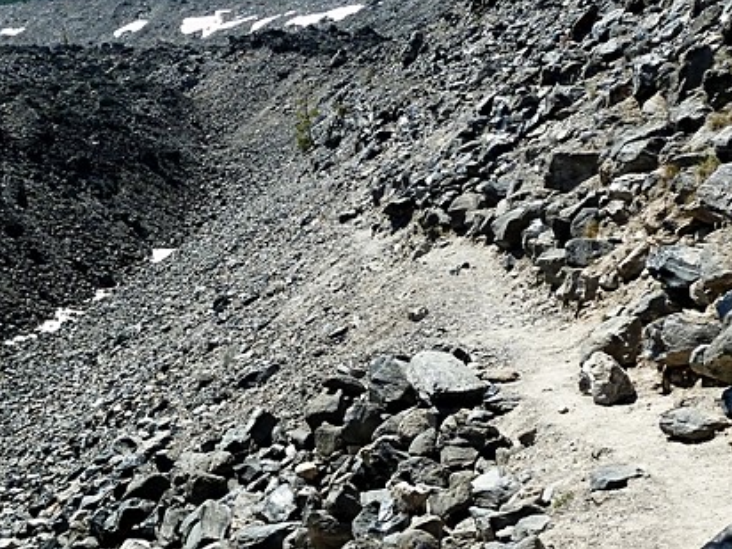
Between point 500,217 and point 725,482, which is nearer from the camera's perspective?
point 725,482

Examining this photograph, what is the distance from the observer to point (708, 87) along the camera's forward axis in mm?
17906

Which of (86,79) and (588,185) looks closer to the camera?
(588,185)

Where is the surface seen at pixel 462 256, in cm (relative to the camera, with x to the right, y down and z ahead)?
(203, -37, 1979)

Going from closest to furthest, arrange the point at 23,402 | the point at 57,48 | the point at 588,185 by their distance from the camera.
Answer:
the point at 588,185, the point at 23,402, the point at 57,48

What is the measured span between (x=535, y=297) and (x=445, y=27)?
94.5 ft

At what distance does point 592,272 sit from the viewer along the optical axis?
15451 millimetres

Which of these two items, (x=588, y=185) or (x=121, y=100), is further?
(x=121, y=100)

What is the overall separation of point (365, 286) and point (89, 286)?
19.1 metres

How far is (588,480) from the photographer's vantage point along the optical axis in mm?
9979

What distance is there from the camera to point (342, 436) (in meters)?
13.3

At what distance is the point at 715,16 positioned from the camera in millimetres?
19992

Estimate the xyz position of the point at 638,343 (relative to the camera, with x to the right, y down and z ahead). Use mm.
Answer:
(3690, 940, 12765)

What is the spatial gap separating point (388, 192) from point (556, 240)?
985 centimetres

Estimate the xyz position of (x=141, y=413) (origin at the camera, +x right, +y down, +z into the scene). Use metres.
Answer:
(-4.78, 2.95, 19.87)

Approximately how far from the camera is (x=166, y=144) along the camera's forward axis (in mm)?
51090

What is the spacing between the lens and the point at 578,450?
35.4ft

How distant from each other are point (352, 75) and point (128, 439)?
34.8 metres

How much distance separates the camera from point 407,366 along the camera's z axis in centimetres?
1419

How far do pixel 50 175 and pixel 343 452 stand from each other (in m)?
33.3

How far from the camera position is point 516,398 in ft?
41.8

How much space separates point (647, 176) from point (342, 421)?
720cm

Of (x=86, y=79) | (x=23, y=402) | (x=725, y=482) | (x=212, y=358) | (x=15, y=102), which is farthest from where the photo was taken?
(x=86, y=79)
